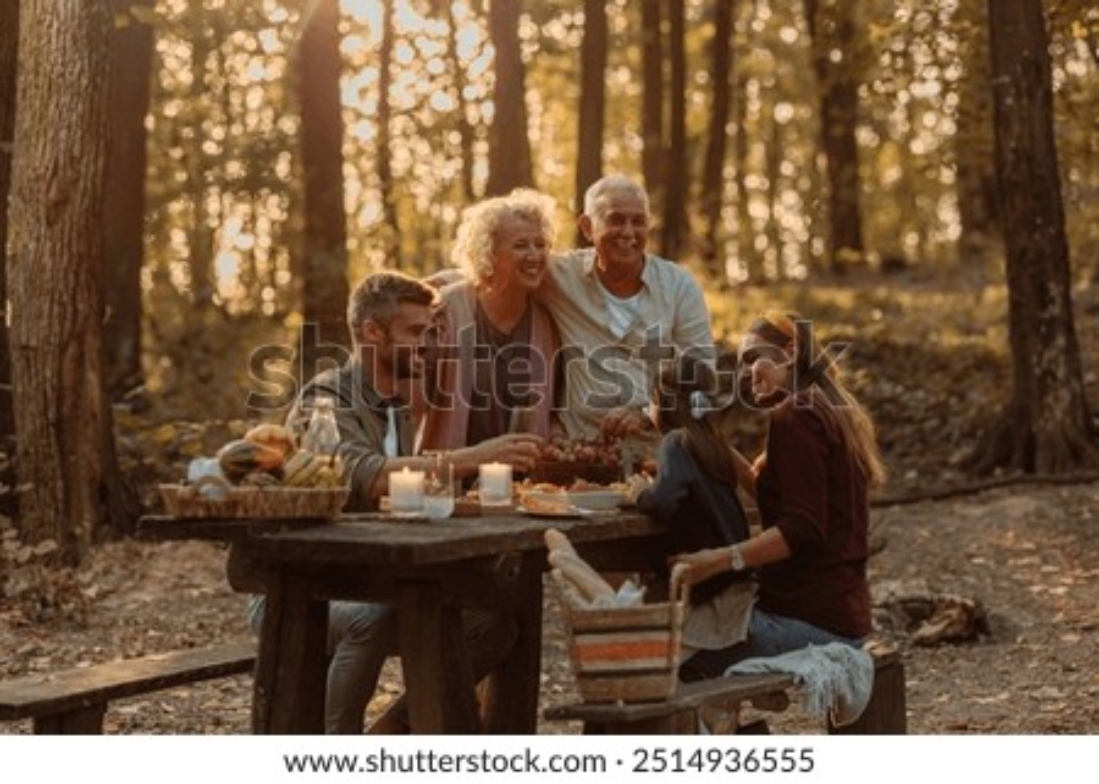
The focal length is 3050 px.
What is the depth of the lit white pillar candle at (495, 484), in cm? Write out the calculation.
Opposite edges: (495, 462), (495, 506)
True span ≈ 13.0 cm
Span in pixels = 506 − 462 = 44 px
Distance from the camera = focal length × true span ÷ span in pixels = 3050 × 13.0 ÷ 44 = 901.1 cm
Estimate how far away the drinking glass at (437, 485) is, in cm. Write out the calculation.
Opposite edges: (439, 451), (439, 519)
True span ≈ 19.2 cm
Span in pixels = 519 − 451 = 68 px
Distance from the camera = focal length × true span ÷ span in pixels = 3050 × 19.2 ÷ 68 = 861.2 cm
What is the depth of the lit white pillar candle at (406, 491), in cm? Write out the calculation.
Opposite edges: (405, 467), (405, 515)
True span ≈ 13.3 cm
Span in pixels = 515 − 467 = 48 px
Distance from the camera = focal length × true span ÷ span in pixels = 3050 × 13.3 ÷ 48 = 845.1 cm
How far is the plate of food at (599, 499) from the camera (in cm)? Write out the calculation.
Opposite edges: (568, 500), (625, 500)
True span ≈ 17.0 cm
Span in pixels = 625 − 568 = 57 px
Distance from the camera = focal length × true span ÷ span in pixels = 3050 × 17.0 ÷ 57 = 909.6 cm
